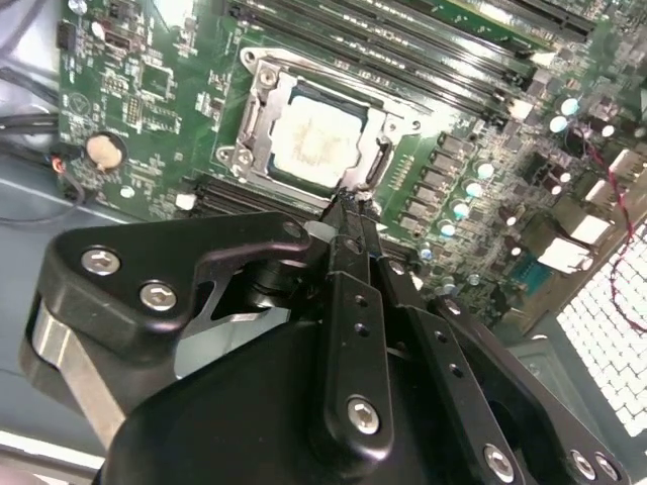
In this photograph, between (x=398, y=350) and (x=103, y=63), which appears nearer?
(x=398, y=350)

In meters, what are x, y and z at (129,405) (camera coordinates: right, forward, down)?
(-0.030, 0.061, 0.026)

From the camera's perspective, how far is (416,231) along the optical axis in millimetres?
249

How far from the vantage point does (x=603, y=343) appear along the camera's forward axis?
19.5 centimetres

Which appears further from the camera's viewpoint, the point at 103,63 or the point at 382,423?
the point at 103,63

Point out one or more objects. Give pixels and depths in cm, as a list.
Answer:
- cover [376, 130]: 21.2 cm
- cpu [318, 141]: 21.6 cm

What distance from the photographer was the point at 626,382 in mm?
178

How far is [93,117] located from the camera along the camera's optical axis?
8.92 inches

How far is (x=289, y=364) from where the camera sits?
0.245 feet

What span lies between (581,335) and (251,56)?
226 millimetres

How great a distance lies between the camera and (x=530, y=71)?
19.4 cm

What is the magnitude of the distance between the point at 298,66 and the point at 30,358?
0.174 meters

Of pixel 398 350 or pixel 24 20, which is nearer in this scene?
pixel 398 350

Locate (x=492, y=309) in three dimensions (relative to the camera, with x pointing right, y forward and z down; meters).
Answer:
(0.117, 0.272, 0.047)

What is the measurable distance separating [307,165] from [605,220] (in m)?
0.160

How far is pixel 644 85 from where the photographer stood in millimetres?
198

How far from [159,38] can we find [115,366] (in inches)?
7.52

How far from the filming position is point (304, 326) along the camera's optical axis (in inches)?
3.37
